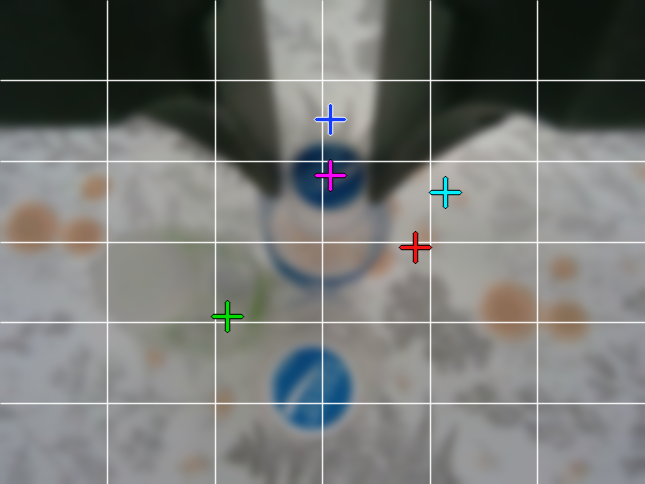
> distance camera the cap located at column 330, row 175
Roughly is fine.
14 centimetres
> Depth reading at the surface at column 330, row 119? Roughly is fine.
31 centimetres
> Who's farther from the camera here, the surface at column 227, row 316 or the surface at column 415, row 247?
the surface at column 415, row 247
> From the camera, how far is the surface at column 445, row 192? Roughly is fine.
30 centimetres
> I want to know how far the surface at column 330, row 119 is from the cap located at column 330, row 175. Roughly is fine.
19 centimetres
